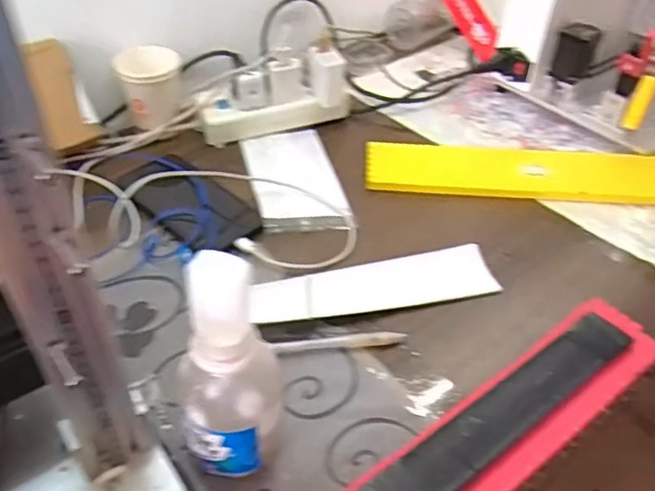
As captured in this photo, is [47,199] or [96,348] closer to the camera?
[47,199]

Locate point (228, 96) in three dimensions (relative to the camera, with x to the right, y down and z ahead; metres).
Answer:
(-0.125, -0.188, 0.746)

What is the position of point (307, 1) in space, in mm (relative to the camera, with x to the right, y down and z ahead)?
(-28, -345, 840)

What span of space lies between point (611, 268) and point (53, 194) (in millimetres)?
520

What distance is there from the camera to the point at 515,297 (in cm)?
55.6

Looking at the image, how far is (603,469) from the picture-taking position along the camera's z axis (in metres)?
1.11

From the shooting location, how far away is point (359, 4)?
2.979 feet

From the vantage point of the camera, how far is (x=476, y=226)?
2.075ft

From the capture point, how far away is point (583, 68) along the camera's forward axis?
783 millimetres

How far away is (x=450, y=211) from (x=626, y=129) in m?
0.26

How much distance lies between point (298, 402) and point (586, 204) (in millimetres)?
413

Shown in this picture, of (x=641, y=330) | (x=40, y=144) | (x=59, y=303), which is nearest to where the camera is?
(x=40, y=144)

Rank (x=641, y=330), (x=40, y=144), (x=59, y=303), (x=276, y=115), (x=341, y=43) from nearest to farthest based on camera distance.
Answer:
1. (x=40, y=144)
2. (x=59, y=303)
3. (x=641, y=330)
4. (x=276, y=115)
5. (x=341, y=43)

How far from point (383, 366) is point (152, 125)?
0.43 meters

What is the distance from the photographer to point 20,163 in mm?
239

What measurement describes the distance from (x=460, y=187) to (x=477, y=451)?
13.37 inches

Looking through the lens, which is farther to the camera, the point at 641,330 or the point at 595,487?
the point at 595,487

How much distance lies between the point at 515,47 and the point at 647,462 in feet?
2.65

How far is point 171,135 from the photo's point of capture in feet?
2.41

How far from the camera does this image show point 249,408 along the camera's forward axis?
1.180 ft

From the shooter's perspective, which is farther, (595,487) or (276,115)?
(595,487)

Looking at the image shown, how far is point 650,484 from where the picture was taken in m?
1.10

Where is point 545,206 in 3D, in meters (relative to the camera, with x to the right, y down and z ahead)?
(0.239, -0.043, 0.665)
